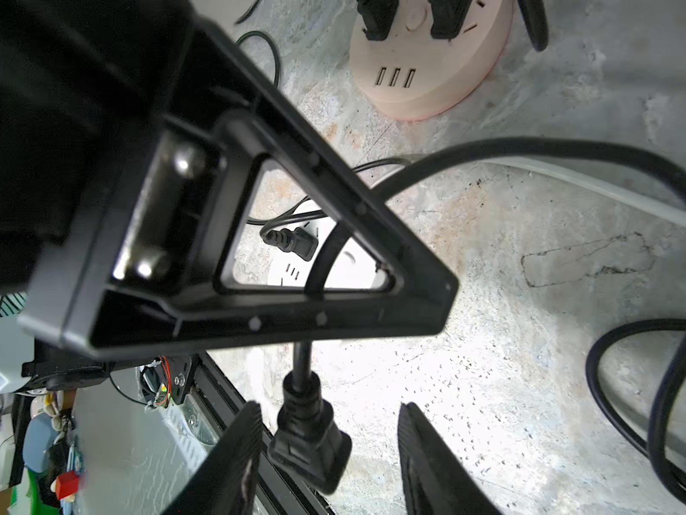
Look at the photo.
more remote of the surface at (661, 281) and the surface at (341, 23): the surface at (341, 23)
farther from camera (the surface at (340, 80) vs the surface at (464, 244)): the surface at (340, 80)
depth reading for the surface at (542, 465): 17.4 centimeters
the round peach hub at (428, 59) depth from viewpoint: 19.5 centimeters
